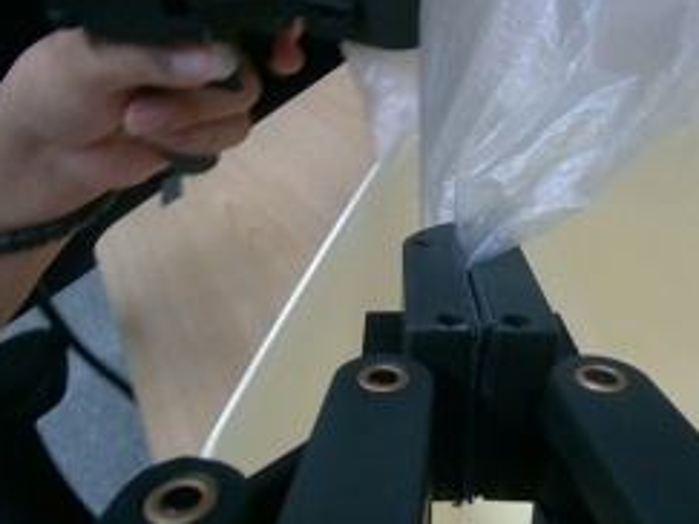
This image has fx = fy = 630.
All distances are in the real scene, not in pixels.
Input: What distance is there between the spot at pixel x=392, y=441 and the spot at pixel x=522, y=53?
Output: about 8.1 centimetres
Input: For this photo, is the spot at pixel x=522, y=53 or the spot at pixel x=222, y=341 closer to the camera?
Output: the spot at pixel x=522, y=53
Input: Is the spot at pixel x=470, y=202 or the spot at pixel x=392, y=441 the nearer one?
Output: the spot at pixel x=392, y=441
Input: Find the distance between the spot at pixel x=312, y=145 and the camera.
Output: about 54.3 centimetres
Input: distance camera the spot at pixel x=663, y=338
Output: about 26.1 centimetres
